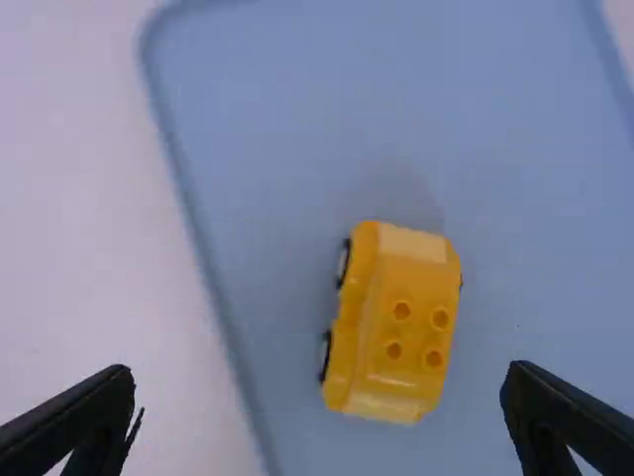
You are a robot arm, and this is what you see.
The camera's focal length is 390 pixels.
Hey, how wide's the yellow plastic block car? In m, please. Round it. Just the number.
0.05

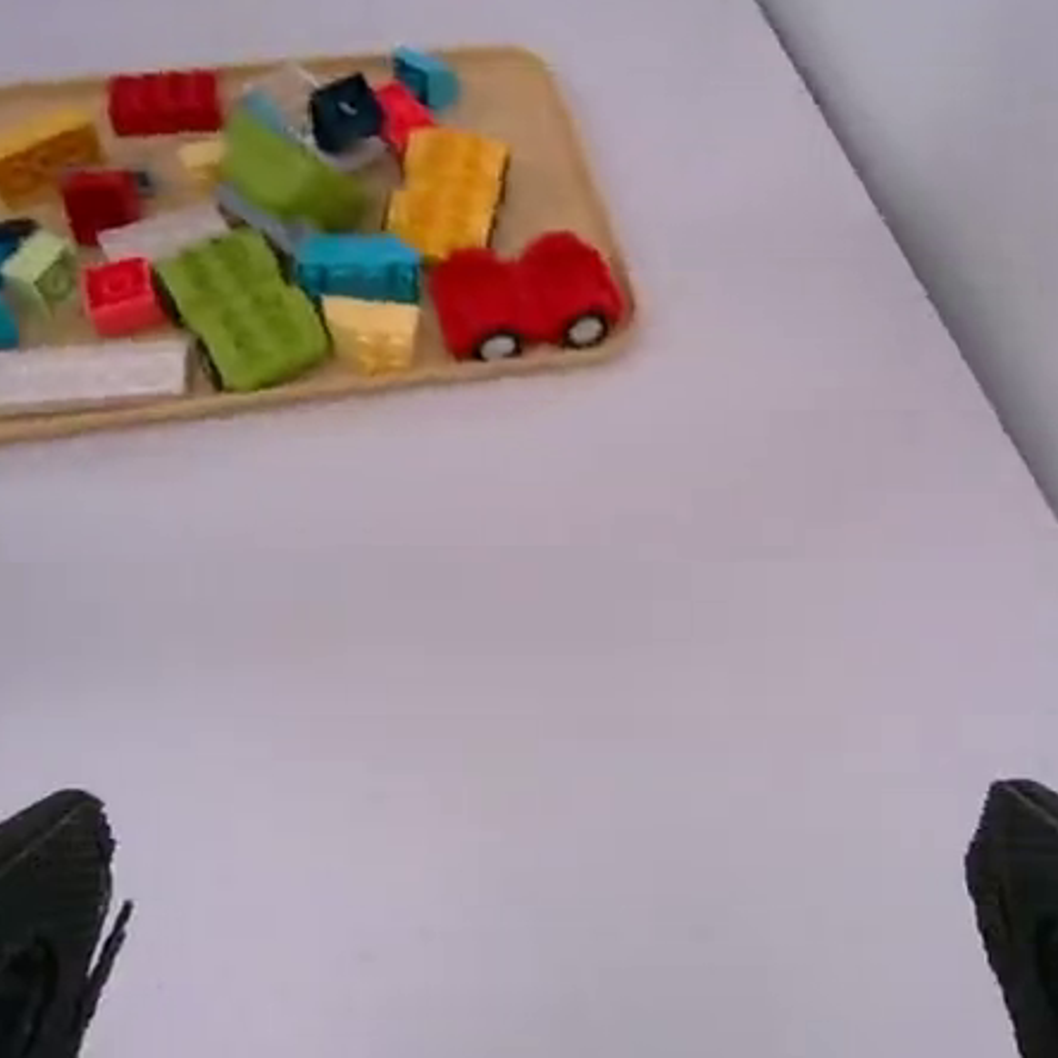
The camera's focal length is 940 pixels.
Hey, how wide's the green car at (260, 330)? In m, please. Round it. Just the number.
0.05

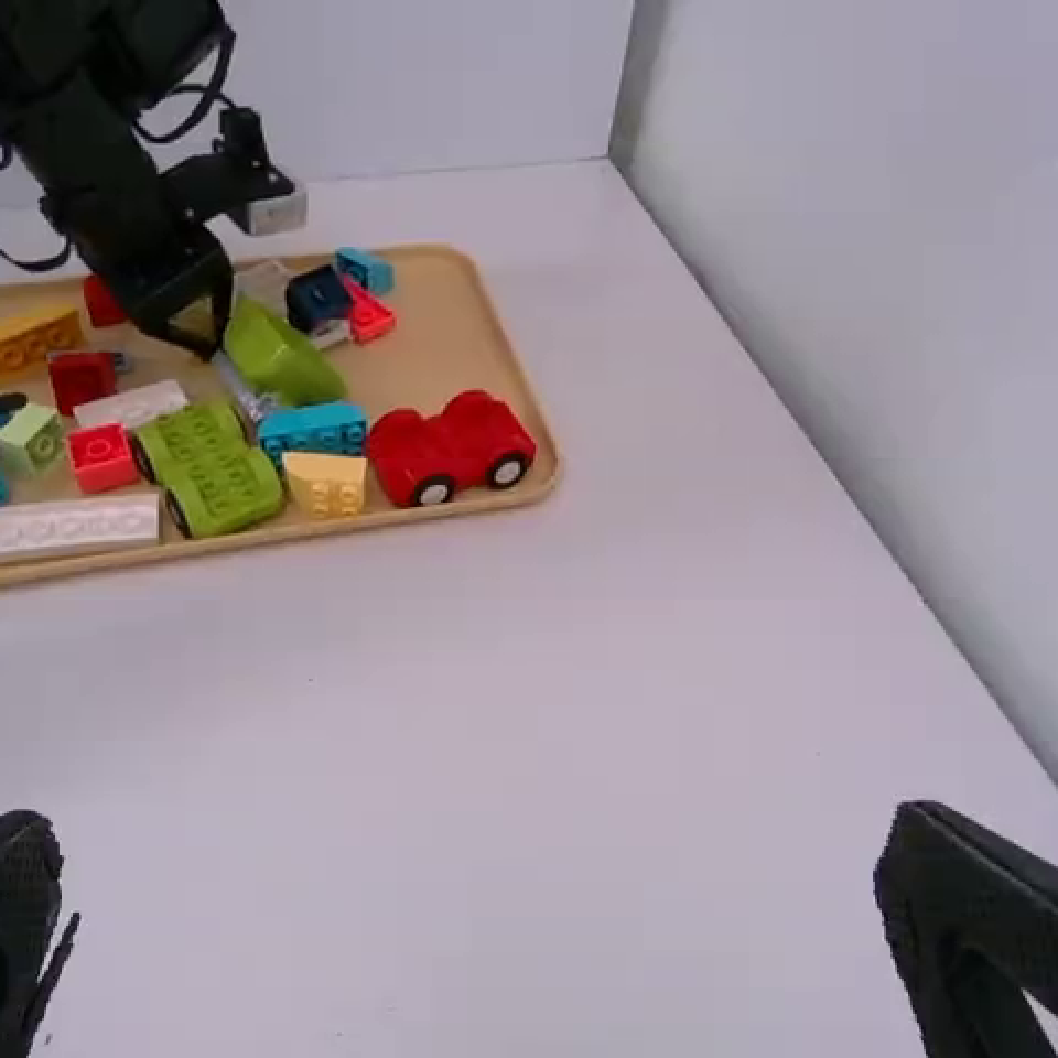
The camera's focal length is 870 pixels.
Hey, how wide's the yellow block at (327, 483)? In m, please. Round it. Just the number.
0.04

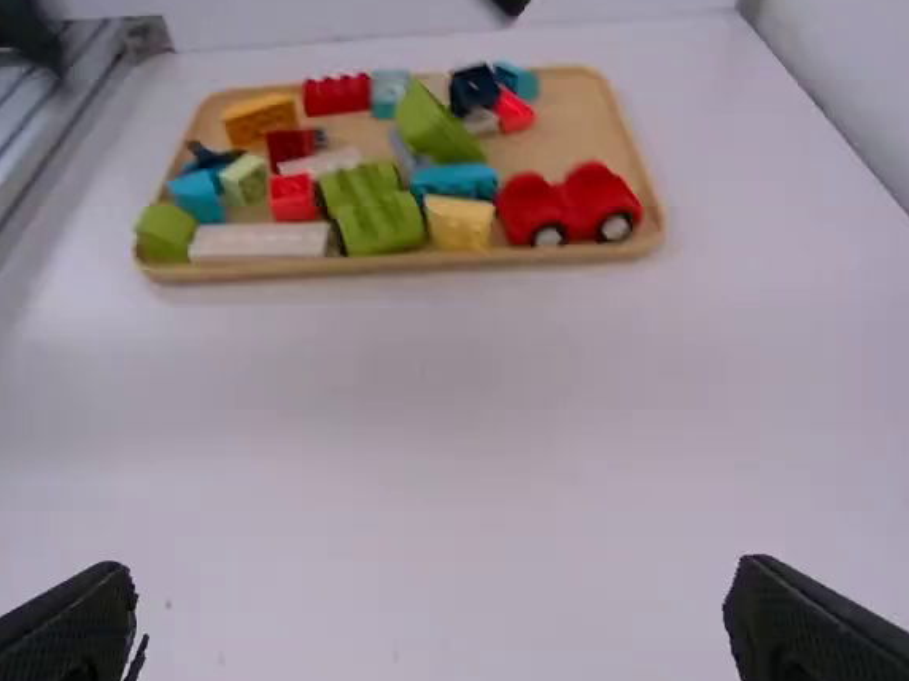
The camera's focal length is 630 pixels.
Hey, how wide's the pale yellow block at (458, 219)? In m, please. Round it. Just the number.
0.04

